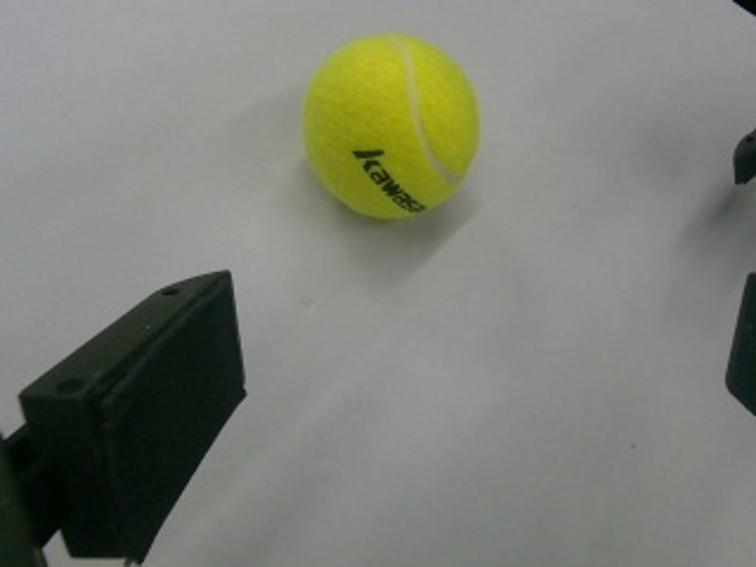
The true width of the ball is 2.4 inches.
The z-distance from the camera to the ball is 6.5 inches.
